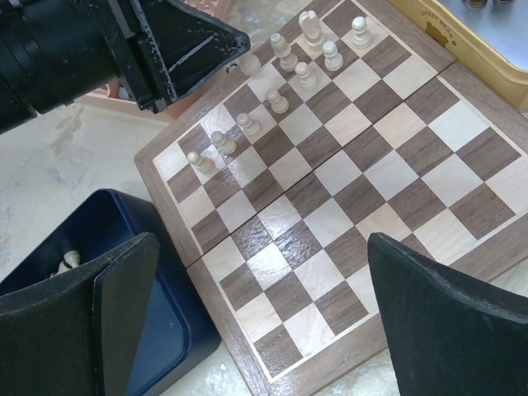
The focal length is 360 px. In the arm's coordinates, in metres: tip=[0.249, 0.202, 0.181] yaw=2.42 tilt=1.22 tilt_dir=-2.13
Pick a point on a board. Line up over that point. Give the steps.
Board: pixel (398, 154)
Where the gripper would land: (337, 272)
Gap right in the picture ≈ 0.054 m
Gap up in the picture ≈ 0.089 m
Picture right, in the arm's axes = (cos(yaw), sin(yaw)) = (cos(2.42), sin(2.42)) = (-0.751, 0.661)
Picture up, in the arm's axes = (-sin(yaw), cos(yaw)) = (-0.661, -0.751)
Move = gap right × picture right + gap up × picture up = 0.054 × (-0.751, 0.661) + 0.089 × (-0.661, -0.751) = (-0.099, -0.031) m
New position = tip + move = (0.249, 0.202) + (-0.099, -0.031) = (0.150, 0.171) m
Distance to move = √((-0.099)² + (-0.031)²) = 0.104 m
Lined up before the move (within 0.02 m)? 0.104 ≥ 0.02, so no
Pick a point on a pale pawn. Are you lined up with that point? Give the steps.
Pale pawn: pixel (332, 57)
Where the gripper would land: (337, 272)
Gap right in the picture ≈ 0.011 m
Gap up in the picture ≈ 0.180 m
Picture right, in the arm's axes = (cos(yaw), sin(yaw)) = (cos(2.42), sin(2.42)) = (-0.751, 0.661)
Picture up, in the arm's axes = (-sin(yaw), cos(yaw)) = (-0.661, -0.751)
Move = gap right × picture right + gap up × picture up = 0.011 × (-0.751, 0.661) + 0.180 × (-0.661, -0.751) = (-0.127, -0.128) m
New position = tip + move = (0.249, 0.202) + (-0.127, -0.128) = (0.122, 0.074) m
Distance to move = √((-0.127)² + (-0.128)²) = 0.180 m
Lined up (within 0.02 m)? 0.180 ≥ 0.02, so no
